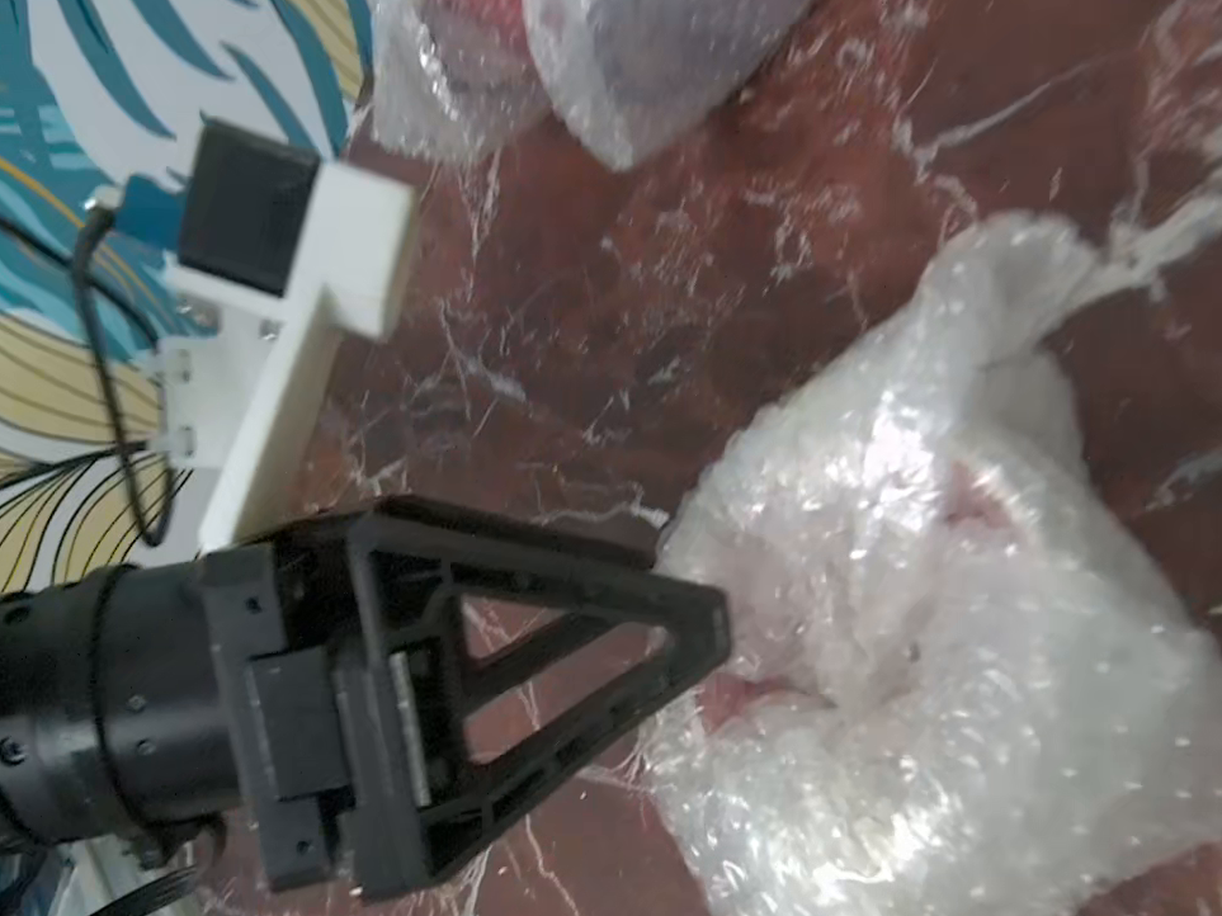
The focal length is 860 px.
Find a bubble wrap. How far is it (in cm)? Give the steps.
Position in the image: (966, 732)
Edges: (668, 822), (1206, 634)
Apparent size = sqrt((1206 - 668)**2 + (822 - 634)**2) = 570 px
True size ~ 10.8 cm
Distance = focal length * true size / apparent size = 860 * 10.8 / 570 = 16.3 cm
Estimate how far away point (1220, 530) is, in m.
0.209
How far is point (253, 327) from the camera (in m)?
0.194
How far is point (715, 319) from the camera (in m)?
0.338
